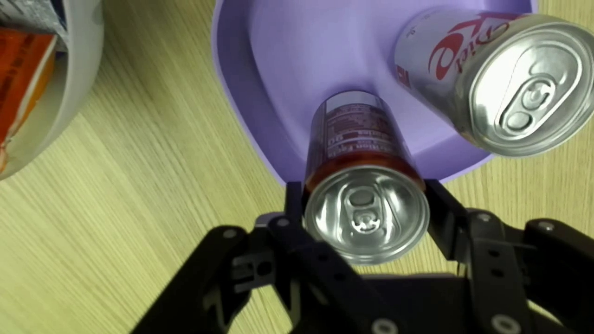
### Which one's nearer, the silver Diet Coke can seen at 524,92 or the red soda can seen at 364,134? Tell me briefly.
The silver Diet Coke can.

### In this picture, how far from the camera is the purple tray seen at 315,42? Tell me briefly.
The purple tray seen at 315,42 sits about 226 mm away.

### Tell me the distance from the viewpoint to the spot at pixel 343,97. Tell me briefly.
Roughly 207 mm.

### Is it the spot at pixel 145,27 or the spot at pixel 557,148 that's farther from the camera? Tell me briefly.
The spot at pixel 557,148 is farther.

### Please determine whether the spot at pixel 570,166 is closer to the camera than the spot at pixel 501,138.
no

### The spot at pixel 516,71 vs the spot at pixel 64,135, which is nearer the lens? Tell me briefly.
That's the spot at pixel 516,71.

